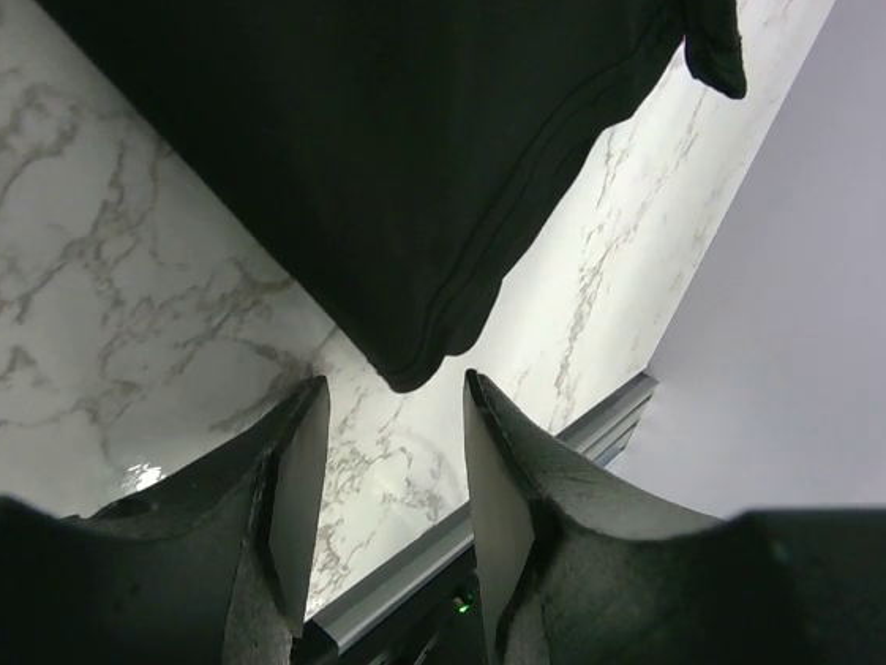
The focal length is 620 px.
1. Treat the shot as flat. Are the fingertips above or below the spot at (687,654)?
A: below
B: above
B: above
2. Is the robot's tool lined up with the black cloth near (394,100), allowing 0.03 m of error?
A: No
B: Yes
A: No
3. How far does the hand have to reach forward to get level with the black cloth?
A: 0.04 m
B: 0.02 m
B: 0.02 m
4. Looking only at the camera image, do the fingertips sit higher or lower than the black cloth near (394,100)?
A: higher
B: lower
B: lower
